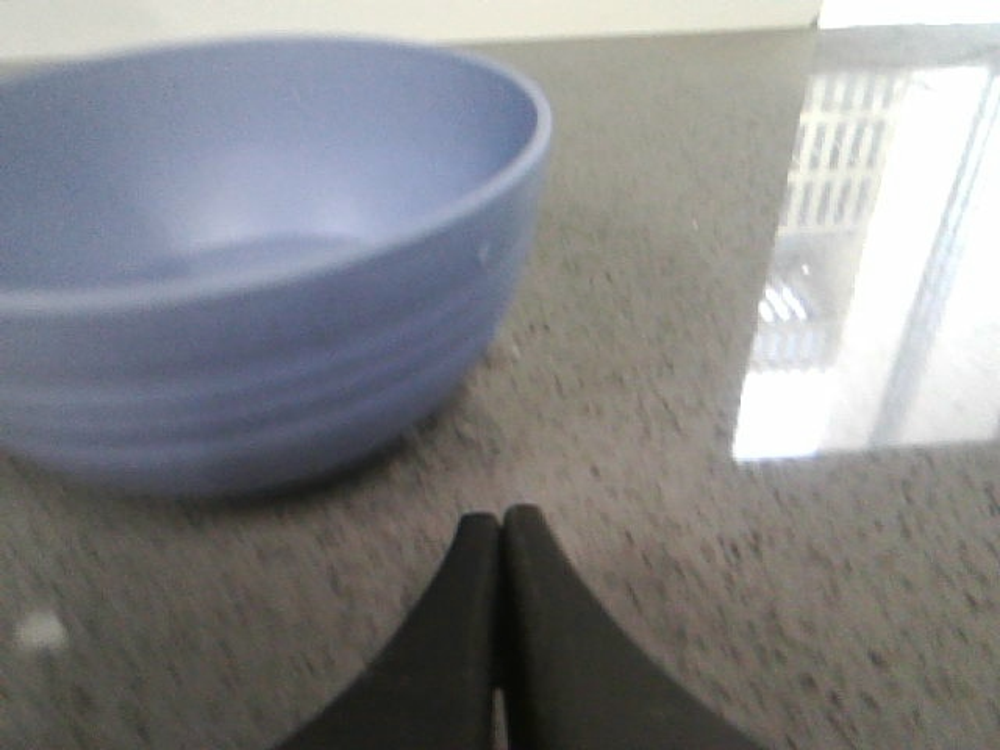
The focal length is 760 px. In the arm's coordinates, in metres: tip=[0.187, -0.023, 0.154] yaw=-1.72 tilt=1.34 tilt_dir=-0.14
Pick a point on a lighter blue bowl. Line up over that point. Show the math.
Lighter blue bowl: at (269, 238)
Spot straight below the gripper: (520, 708)
Offset right in the picture: about -0.075 m
Offset up in the picture: about 0.149 m
Picture right, in the arm's axes = (cos(yaw), sin(yaw)) = (cos(-1.72), sin(-1.72)) = (-0.149, -0.989)
Picture up, in the arm's axes = (-sin(yaw), cos(yaw)) = (0.989, -0.149)
Move = offset right * picture right + offset up * picture up = -0.075 * (-0.149, -0.989) + 0.149 * (0.989, -0.149) = (0.159, 0.052) m
Goal = tip + move = (0.187, -0.023) + (0.159, 0.052) = (0.346, 0.029) m
Distance to move = sqrt(0.159^2 + 0.052^2) = 0.167 m
Lined up before moving (within 0.02 m)? 0.167 >= 0.02, so no
